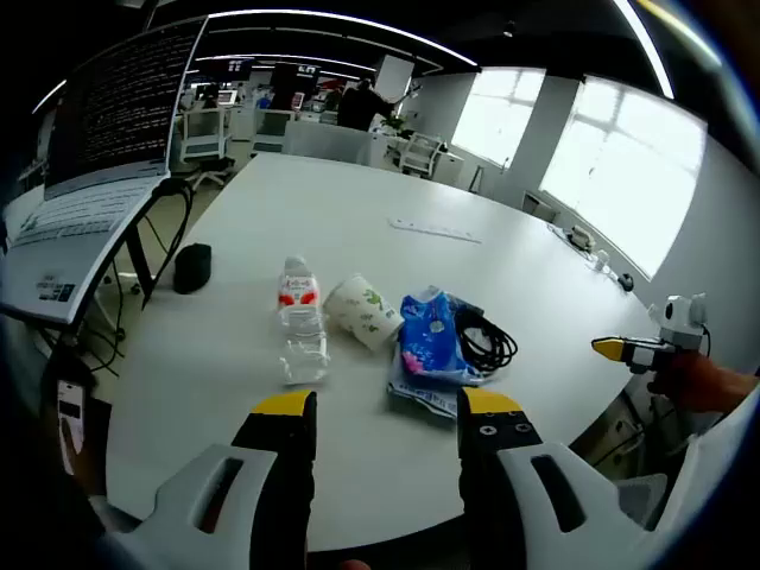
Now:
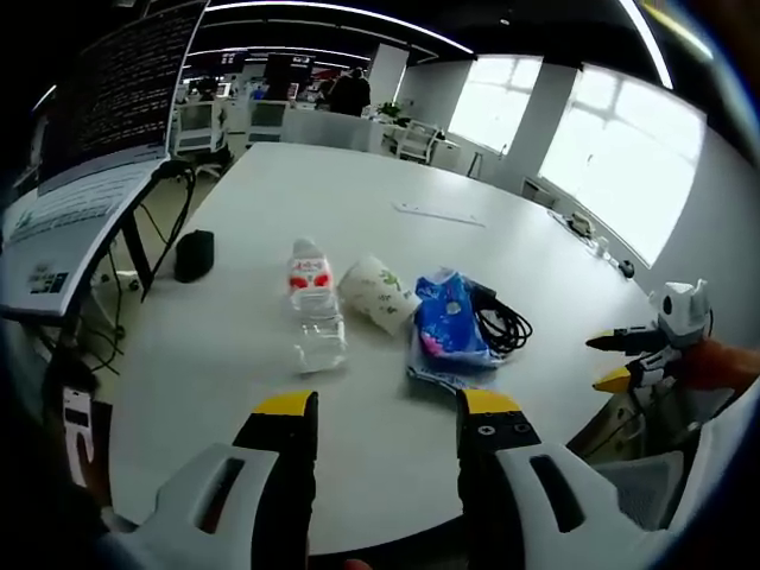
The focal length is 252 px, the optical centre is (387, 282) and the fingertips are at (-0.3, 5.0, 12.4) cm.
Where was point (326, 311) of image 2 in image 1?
[311, 328]
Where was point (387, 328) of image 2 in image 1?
[369, 345]
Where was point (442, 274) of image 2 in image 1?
[429, 293]
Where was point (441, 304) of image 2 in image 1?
[424, 323]
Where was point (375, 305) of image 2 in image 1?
[358, 324]
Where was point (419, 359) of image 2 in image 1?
[400, 375]
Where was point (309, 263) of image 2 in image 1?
[297, 281]
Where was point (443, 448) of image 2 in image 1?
[426, 459]
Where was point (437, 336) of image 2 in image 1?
[419, 354]
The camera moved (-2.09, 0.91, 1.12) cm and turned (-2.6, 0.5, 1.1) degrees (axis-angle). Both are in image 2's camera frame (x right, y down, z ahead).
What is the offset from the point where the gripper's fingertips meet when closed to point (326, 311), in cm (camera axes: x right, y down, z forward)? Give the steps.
Same point in image 1: (311, 328)
Lens distortion: too large to triangulate
Depth by eye ≈ 25.2 cm
Right of the camera = (x - centre x) * depth / focal length = (326 - 387) * 25.2 / 252 = -6.1 cm
Down from the camera = (y - centre y) * depth / focal length = (311 - 282) * 25.2 / 252 = 2.9 cm
From the fingertips = (right, down, depth) - fingertips = (-6.1, 2.9, 25.2) - (-0.3, 5.0, 12.4) = (-5.8, -2.1, 12.8) cm
Between the fingers? no
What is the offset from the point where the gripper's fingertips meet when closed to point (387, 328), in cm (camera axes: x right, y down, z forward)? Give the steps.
Same point in image 1: (369, 345)
Lens distortion: small
With the camera's turn undone = (369, 345) rotated by (2.6, -0.5, -1.1) degrees = (368, 333)
Shift in x = 368 - 387 = -19 px
Pixels from centre = 368 - 387 = -19 px
Depth = (focal length * move right - pixels from centre * move ahead) / shift = (252 * (-2.09) - (-19) * 1.12) / (-19) = (-526.68 - (-21.28)) / (-19) = -505.4 / (-19) = 26.6 cm
Right of the camera = (x - centre x) * depth / focal length = (387 - 387) * 26.6 / 252 = 0.0 cm
Down from the camera = (y - centre y) * depth / focal length = (328 - 282) * 26.6 / 252 = 4.9 cm
From the fingertips = (right, down, depth) - fingertips = (0.0, 4.9, 26.6) - (-0.3, 5.0, 12.4) = (0.3, -0.1, 14.2) cm
Between the fingers? no
